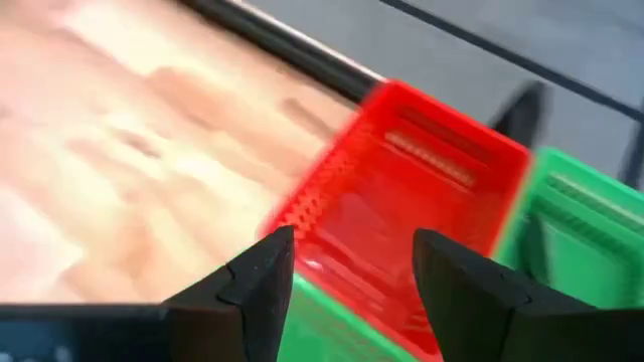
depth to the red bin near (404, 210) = 0.252 m
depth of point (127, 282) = 0.217 m
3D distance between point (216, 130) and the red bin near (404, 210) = 0.167 m
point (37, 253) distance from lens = 0.222 m
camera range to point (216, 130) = 0.277 m
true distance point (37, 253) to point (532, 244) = 0.343 m
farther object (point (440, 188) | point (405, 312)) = point (440, 188)
